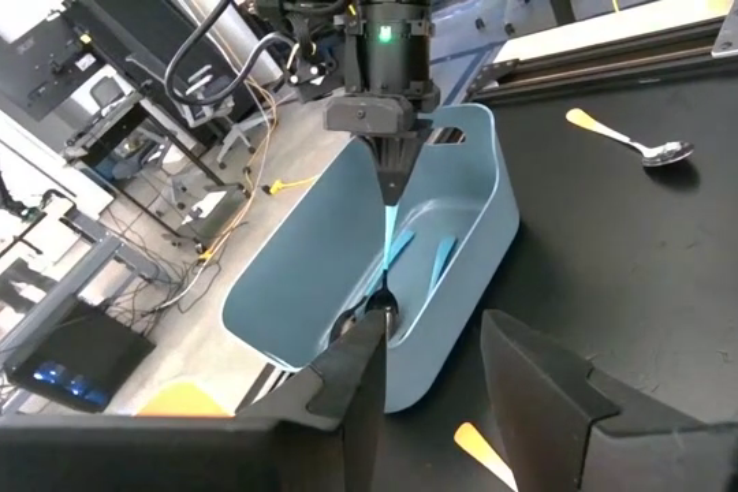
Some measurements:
How far forward along the tool axis does the blue bin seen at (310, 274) sit relative to the gripper's fingertips? A rough figure will do. Spell it out.
thirty-three centimetres
Gripper-to-silver spoon seen at (659, 156) alignment offset, please. A rough figure will do. Spell it out.
twenty-two centimetres to the right / zero centimetres up
lateral delta fingertips to the blue bin
A rough figure will do. Spell it out.
ten centimetres to the left
